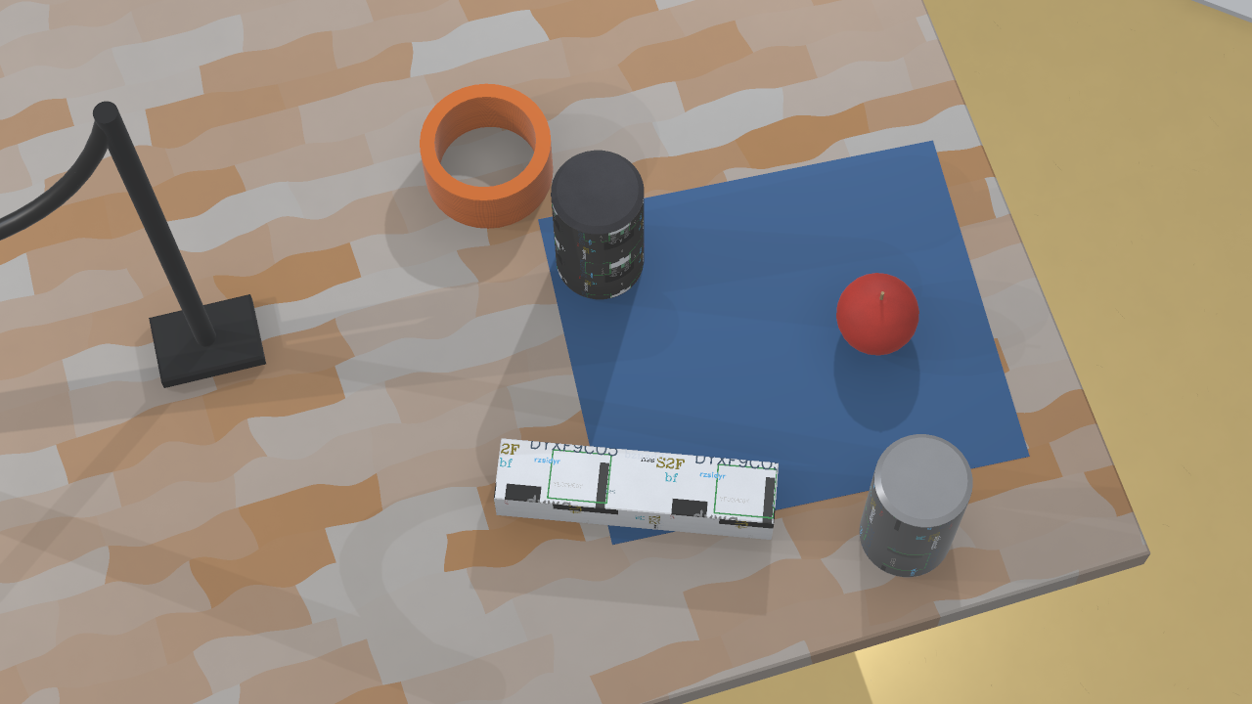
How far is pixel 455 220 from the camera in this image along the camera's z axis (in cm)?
174.7

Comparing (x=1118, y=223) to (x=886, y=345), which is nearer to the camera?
(x=886, y=345)

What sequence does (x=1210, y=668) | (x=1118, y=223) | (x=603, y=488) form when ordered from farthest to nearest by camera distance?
(x=1118, y=223)
(x=1210, y=668)
(x=603, y=488)

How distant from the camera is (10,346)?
1.710m

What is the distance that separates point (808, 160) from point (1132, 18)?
4.141 ft

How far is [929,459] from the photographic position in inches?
60.70

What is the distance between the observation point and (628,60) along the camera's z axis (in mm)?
1800

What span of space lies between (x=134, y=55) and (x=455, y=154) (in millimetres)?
269

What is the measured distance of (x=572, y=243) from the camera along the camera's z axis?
64.54 inches

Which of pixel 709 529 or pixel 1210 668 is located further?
pixel 1210 668

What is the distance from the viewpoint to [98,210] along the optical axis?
1.752 meters

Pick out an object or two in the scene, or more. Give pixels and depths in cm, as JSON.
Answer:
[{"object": "box", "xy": [636, 489], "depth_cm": 162.3}]

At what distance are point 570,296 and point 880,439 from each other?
254 millimetres

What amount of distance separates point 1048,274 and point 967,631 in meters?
0.458

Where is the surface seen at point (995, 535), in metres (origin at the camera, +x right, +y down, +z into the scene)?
(0.265, 0.132, 1.649)

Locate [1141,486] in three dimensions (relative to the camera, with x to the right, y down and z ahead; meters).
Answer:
(0.596, 0.155, 2.654)

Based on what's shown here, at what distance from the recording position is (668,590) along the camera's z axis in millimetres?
1635

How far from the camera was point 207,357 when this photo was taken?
1.689 metres
